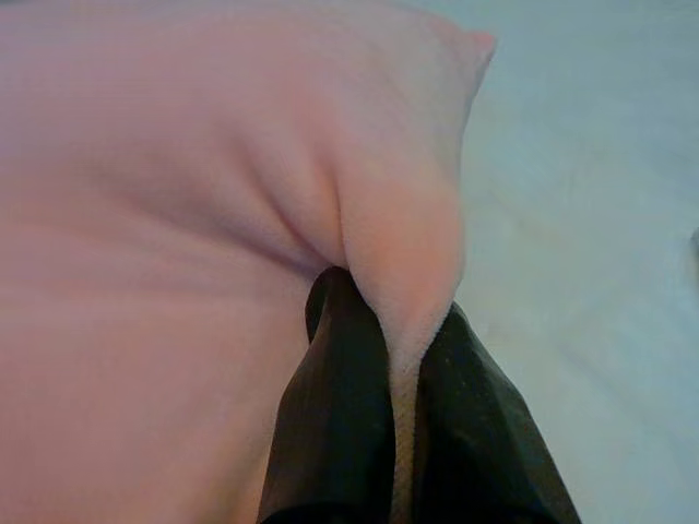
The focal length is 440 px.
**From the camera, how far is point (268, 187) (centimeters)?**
Around 9.8 cm.

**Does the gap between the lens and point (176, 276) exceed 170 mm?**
No.

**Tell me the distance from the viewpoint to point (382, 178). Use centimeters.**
Around 8.5 cm.

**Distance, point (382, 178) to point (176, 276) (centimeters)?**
Around 5.1 cm.

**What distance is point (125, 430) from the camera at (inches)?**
Around 3.1 in.

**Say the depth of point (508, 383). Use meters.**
Around 0.062 m.

